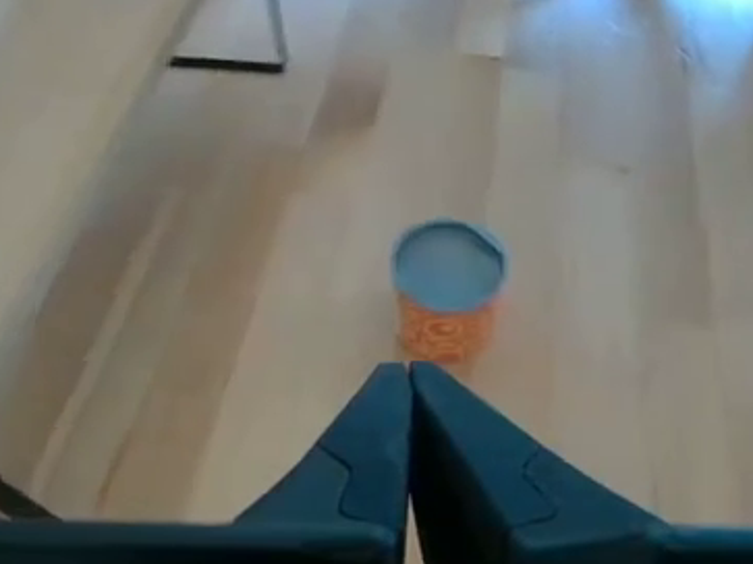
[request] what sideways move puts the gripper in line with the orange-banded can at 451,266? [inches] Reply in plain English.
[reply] Measured sideways from the fingers, the position of the orange-banded can at 451,266 is 2.0 inches to the right.
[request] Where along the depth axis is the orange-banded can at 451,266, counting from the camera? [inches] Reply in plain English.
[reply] Measured from the camera, the orange-banded can at 451,266 is 15.0 inches away.
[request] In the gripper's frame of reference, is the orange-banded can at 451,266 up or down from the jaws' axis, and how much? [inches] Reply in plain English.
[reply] The gripper's vertical error to the orange-banded can at 451,266, expressed in its own frame, is 2.7 inches down.
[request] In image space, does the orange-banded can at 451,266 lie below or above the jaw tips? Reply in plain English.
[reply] In the image, the orange-banded can at 451,266 is above the jaw tips.
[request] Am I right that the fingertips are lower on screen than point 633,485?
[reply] No.
